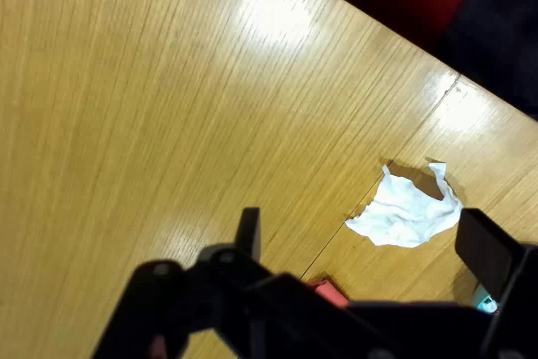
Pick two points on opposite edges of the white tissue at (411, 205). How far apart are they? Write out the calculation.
Real size: about 13.3 cm
Endpoints: (365, 208), (461, 203)
Size in the image = sqrt((461 - 365)^2 + (208 - 203)^2) = 96 px
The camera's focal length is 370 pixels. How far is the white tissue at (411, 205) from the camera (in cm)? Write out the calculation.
Depth = focal length * real size / size in the image = 370 * 13.3 / 96 = 51.3 cm
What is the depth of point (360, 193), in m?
0.544
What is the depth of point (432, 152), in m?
0.498
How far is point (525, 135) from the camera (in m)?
0.464
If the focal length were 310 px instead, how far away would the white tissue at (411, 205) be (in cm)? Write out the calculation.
Depth = focal length * real size / size in the image = 310 * 13.3 / 96 = 42.9 cm
